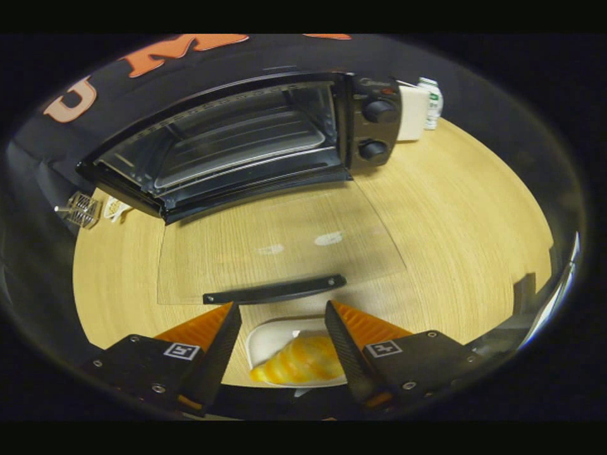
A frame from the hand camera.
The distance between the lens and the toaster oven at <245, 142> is 25.3 cm.
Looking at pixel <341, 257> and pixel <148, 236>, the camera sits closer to pixel <341, 257>.
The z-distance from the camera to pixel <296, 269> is 23.3 cm.
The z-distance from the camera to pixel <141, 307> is 23.3 cm.
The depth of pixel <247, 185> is 26.0 cm.
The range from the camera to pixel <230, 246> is 25.6 cm.
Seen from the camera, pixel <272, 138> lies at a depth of 25.0 cm.
